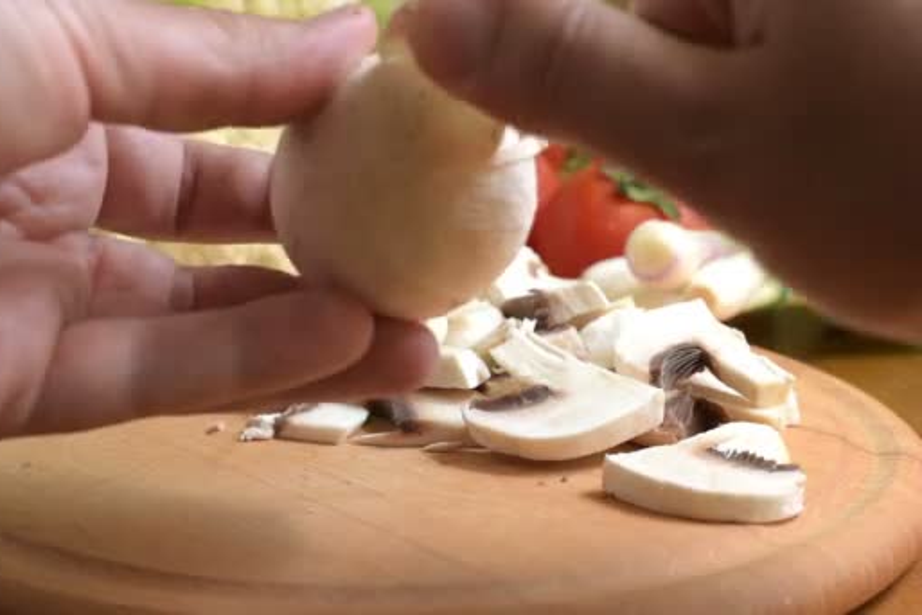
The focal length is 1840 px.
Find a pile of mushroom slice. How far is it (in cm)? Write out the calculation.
Position in the image: (592, 400)
Opposite edges: (252, 421), (797, 421)
Size in the image = 797 − 252 = 545 px
Actual size ≈ 13.5 cm
Distance = focal length × actual size ÷ size in the image = 1840 × 13.5 ÷ 545 = 45.6 cm
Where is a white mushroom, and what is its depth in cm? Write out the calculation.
Position in the image: (403, 191)
Opposite edges: (281, 141), (525, 238)
Size in the image = √((525 − 281)² + (238 − 141)²) = 263 px
Actual size ≈ 5.0 cm
Distance = focal length × actual size ÷ size in the image = 1840 × 5.0 ÷ 263 = 35.0 cm
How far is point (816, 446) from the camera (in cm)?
45.1
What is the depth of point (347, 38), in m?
0.35
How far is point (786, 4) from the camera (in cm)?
28.6
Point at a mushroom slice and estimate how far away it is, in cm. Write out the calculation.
Position in the image: (712, 477)
Opposite edges: (604, 477), (804, 477)
Size in the image = 804 − 604 = 200 px
Actual size ≈ 4.4 cm
Distance = focal length × actual size ÷ size in the image = 1840 × 4.4 ÷ 200 = 40.5 cm
